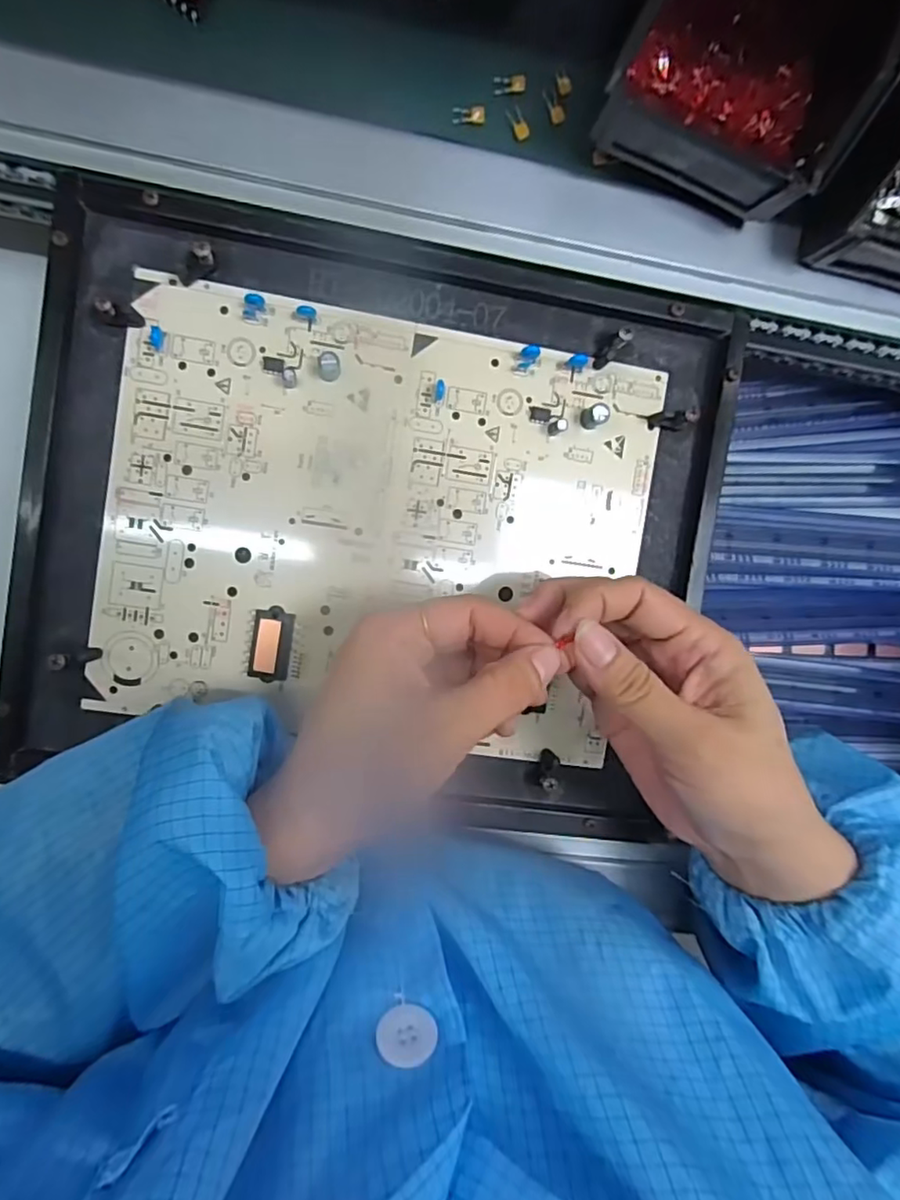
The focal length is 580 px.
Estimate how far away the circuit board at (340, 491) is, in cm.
28.8
